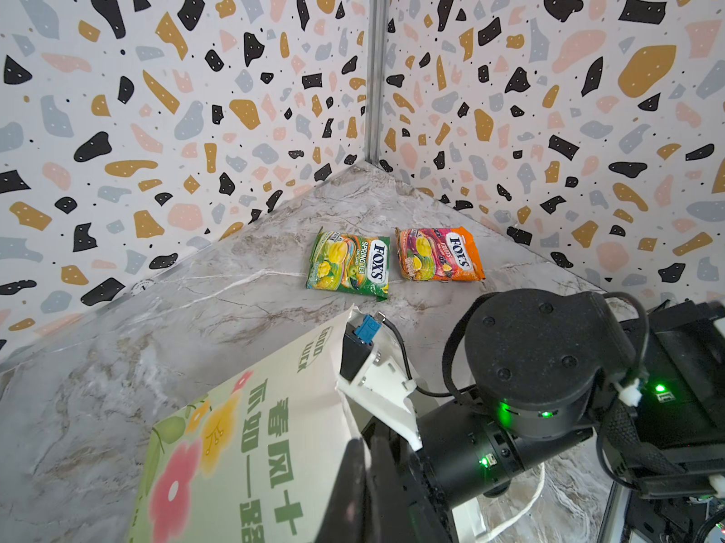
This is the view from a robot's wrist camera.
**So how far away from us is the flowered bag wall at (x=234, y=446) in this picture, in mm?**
190 millimeters.

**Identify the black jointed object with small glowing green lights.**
It is a robotic arm.

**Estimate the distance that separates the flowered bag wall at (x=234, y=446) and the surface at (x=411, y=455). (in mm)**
112 millimeters.

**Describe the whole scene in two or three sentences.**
A marble-patterned surface sits in a corner between two white walls covered in black, mustard, pink and grey terrazzo-like shapes. Two colourful Fox's packets lie near the back, while a black robotic arm with green lights reaches in from the right. A pale panel with painted flowers and Chinese characters fills the lower left foreground.

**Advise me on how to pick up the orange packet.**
Grip it gently by its edges so the packaging isn't torn or its contents crushed.

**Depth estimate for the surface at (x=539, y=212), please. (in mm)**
652 millimeters.

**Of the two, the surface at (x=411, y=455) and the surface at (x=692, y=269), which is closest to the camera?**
The surface at (x=411, y=455).

